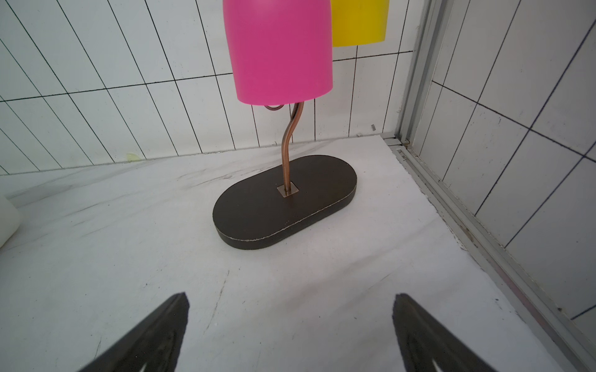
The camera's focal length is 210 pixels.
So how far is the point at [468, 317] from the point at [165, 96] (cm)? approximately 53.6 cm
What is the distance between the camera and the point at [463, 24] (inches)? approximately 12.1 in
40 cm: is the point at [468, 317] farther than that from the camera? no
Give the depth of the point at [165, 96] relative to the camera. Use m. approximately 0.411 m
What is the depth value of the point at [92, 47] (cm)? approximately 36.1 cm
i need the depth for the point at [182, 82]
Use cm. approximately 39.7 cm
